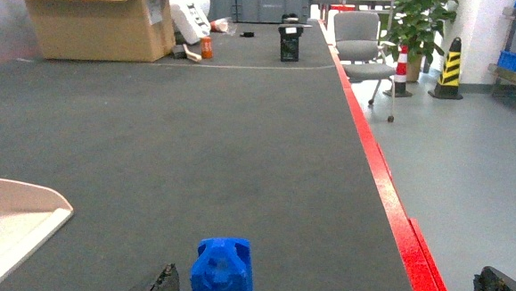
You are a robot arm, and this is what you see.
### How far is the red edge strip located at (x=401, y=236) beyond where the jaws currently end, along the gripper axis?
30.3 cm from the fingertips.

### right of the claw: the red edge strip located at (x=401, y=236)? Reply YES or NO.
YES

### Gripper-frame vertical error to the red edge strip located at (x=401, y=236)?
Move the gripper 22.0 cm down.

